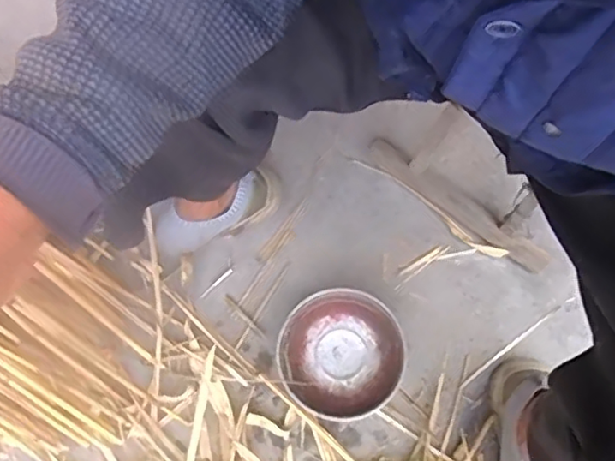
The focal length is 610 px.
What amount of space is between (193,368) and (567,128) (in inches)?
25.60

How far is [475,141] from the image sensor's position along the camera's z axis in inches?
36.54

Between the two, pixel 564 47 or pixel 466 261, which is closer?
pixel 564 47

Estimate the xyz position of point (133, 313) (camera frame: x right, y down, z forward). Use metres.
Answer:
(-0.242, 0.115, 0.844)

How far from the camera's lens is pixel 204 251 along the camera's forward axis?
878 millimetres

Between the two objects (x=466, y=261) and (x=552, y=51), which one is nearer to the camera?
(x=552, y=51)

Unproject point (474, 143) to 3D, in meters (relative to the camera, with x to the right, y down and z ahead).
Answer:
(0.254, -0.132, 0.927)

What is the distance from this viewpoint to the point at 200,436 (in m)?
0.80

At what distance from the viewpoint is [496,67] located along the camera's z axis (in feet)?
1.00

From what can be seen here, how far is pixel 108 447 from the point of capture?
0.78 metres

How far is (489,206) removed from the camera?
0.89 metres

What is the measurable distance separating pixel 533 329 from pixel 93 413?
0.60 m

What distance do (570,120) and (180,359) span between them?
25.91 inches

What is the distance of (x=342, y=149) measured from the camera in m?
0.92

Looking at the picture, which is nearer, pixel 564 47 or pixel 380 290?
pixel 564 47

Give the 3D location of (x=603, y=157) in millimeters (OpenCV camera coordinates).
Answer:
(140, -35, 288)

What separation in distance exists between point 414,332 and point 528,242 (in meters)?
0.20

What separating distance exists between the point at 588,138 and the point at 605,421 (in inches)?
8.97

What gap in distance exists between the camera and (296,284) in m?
0.87

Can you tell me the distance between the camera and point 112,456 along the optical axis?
2.562 feet

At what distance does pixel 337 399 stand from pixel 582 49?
639 mm

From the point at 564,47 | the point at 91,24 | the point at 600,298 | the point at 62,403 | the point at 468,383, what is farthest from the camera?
the point at 468,383

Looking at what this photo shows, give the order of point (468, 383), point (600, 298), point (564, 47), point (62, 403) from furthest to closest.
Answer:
point (468, 383) → point (62, 403) → point (600, 298) → point (564, 47)
